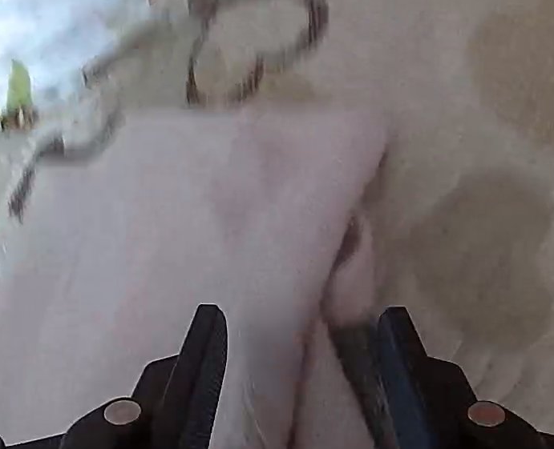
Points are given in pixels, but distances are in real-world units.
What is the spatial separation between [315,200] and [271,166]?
0.097 feet

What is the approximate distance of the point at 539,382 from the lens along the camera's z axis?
0.475 feet

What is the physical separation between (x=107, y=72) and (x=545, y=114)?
31.3 centimetres

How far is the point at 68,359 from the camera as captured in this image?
20.7 centimetres

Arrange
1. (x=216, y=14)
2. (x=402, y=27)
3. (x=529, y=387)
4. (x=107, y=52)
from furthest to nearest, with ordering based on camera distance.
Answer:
1. (x=107, y=52)
2. (x=216, y=14)
3. (x=402, y=27)
4. (x=529, y=387)

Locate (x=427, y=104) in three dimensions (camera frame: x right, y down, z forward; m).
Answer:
(0.068, -0.054, 0.211)

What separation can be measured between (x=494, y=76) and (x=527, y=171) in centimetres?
5.1

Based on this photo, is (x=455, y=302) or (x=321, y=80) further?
(x=321, y=80)

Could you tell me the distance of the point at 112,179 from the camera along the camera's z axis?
0.25 metres

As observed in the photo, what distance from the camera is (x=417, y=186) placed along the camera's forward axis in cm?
19.8

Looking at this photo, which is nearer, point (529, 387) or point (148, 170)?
point (529, 387)

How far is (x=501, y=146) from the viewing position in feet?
0.61

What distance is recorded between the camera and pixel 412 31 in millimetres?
233

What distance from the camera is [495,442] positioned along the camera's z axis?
69 mm

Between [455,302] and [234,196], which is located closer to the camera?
[455,302]

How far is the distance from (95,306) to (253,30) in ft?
0.63

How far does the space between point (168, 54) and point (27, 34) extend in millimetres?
131

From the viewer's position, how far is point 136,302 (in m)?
0.20

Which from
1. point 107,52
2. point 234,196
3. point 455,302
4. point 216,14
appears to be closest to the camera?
point 455,302

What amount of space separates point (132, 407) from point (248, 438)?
0.231 feet

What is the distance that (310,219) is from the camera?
0.581 feet

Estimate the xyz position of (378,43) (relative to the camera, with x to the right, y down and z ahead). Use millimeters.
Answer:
(52, -94, 240)

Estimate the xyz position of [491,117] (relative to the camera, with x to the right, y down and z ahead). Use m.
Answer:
(0.092, -0.045, 0.194)
